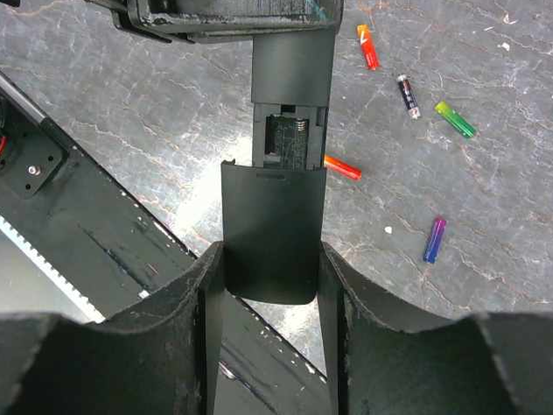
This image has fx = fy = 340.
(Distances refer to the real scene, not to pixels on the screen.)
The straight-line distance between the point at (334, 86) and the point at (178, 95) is 16 centimeters.
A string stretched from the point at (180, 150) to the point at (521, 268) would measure 35 centimeters.
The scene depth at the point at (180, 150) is 35 centimeters.
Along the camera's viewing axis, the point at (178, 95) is 35 centimeters out.
